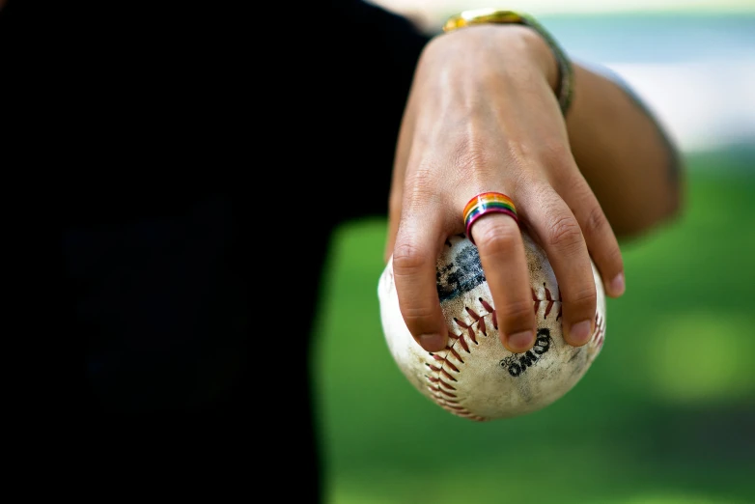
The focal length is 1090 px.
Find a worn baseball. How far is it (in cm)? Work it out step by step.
Position in the image: (480, 345)
Endpoints: (381, 318), (592, 362)
Size in pixels = sqrt((592 - 381)**2 + (362 - 318)**2) = 216 px
Physical size ~ 7.6 cm
Distance = focal length * physical size / size in pixels = 1090 * 7.6 / 216 = 38.4 cm
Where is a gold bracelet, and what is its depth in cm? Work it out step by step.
Position in the image: (533, 24)
Endpoints: (462, 11), (573, 79)
Size in pixels = sqrt((573 - 462)**2 + (79 - 11)**2) = 130 px
Physical size ~ 5.0 cm
Distance = focal length * physical size / size in pixels = 1090 * 5.0 / 130 = 41.9 cm
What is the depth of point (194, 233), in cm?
54.6
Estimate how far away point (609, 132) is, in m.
0.455
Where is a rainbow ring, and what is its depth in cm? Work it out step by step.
Position in the image: (488, 208)
Endpoints: (464, 217), (511, 200)
Size in pixels = sqrt((511 - 464)**2 + (217 - 200)**2) = 50 px
Physical size ~ 1.6 cm
Distance = focal length * physical size / size in pixels = 1090 * 1.6 / 50 = 34.9 cm
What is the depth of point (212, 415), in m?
0.556
